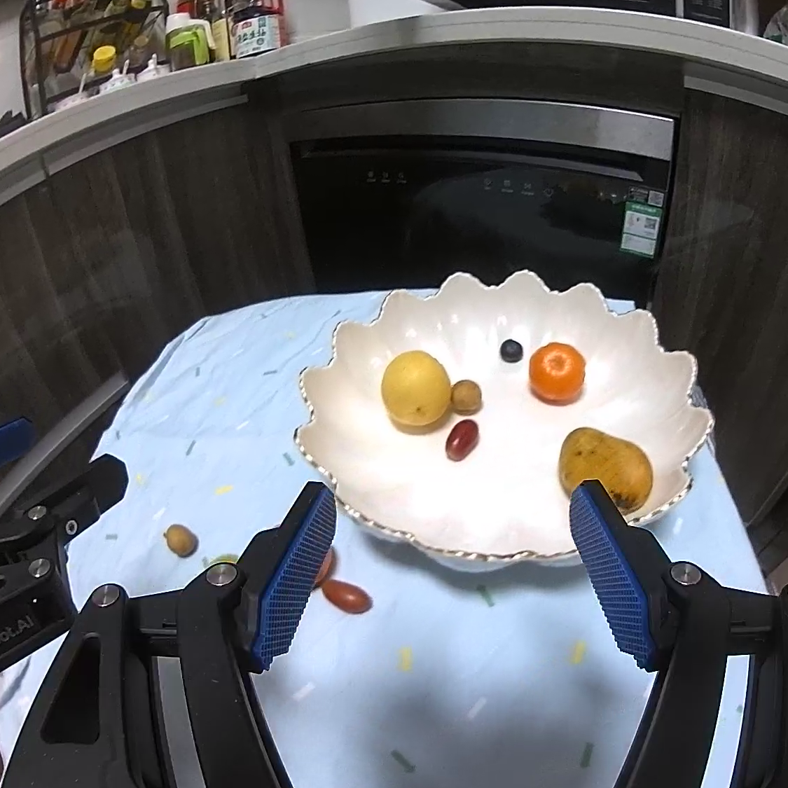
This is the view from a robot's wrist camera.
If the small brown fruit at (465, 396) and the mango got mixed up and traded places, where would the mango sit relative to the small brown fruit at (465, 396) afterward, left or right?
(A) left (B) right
(A)
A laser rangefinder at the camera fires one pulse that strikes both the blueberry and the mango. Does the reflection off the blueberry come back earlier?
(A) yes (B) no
(B)
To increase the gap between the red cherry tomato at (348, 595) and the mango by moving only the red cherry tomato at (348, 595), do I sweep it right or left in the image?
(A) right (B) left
(B)
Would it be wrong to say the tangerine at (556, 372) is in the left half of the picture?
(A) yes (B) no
(A)
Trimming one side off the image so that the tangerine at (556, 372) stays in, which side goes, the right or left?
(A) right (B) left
(B)
